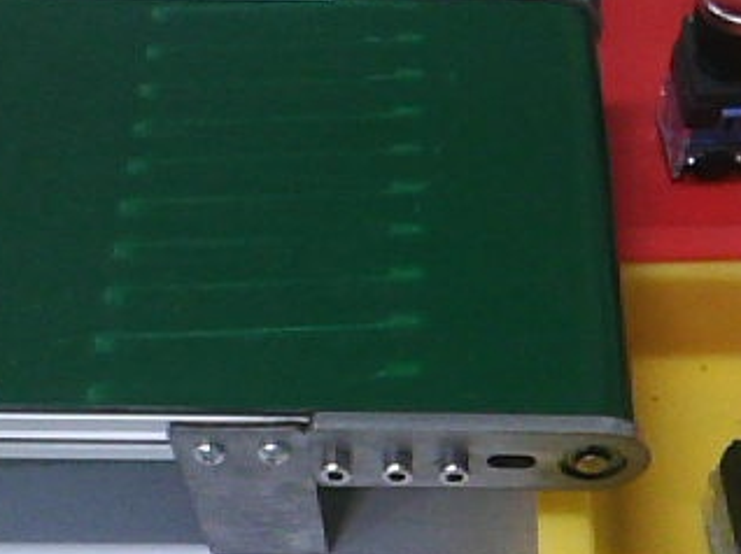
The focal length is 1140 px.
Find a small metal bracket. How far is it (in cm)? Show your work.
Pixel: (250, 478)
Edges: (189, 489), (315, 489)
Apparent size = 315 − 189 = 126 px
Real size ≈ 3.2 cm
Distance = focal length × real size / apparent size = 1140 × 3.2 / 126 = 29.0 cm
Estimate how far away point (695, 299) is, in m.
0.348
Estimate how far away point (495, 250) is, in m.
0.297
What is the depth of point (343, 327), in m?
0.284
